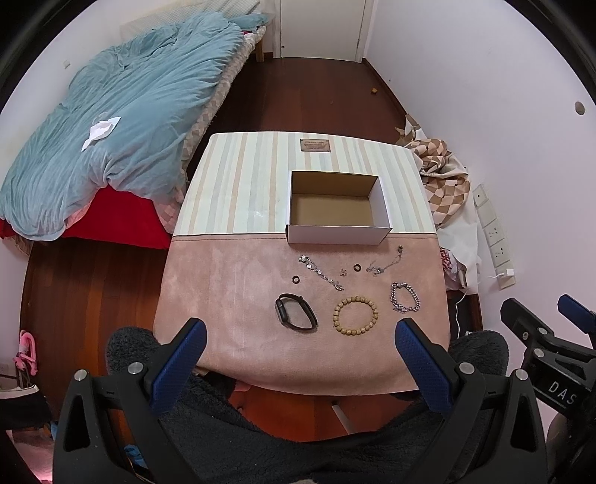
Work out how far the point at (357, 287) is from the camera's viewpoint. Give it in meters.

around 0.400 m

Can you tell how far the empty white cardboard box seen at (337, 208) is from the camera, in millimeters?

around 460 mm

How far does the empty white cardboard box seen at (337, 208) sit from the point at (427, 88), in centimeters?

around 120.8 cm

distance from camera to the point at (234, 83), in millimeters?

around 1472 mm

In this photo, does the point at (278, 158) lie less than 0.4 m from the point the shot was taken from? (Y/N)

N

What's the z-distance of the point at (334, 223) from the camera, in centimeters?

around 44.7 cm

